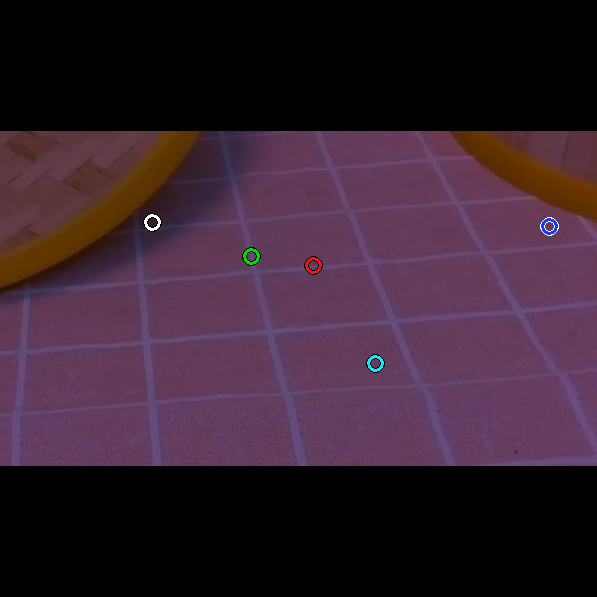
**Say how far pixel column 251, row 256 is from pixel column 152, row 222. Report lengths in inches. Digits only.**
2.0

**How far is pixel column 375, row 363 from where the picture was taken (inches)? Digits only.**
14.4

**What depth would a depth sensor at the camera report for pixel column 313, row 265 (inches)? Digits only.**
16.3

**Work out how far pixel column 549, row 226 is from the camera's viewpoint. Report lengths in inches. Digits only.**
17.4

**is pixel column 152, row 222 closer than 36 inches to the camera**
Yes.

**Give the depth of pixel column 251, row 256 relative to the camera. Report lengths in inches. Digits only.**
16.4

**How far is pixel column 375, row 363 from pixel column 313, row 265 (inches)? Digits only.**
2.6

